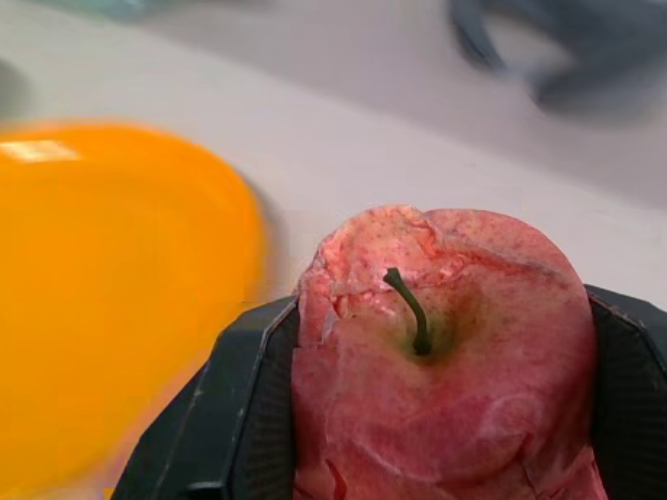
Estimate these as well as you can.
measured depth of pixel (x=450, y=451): 70 mm
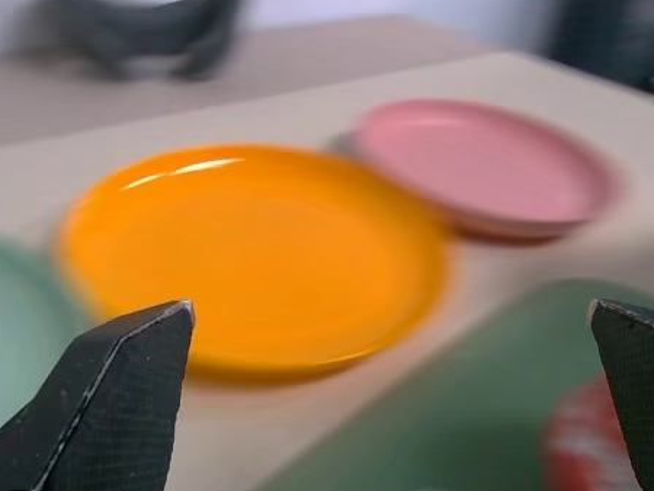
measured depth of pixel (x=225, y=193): 354 mm
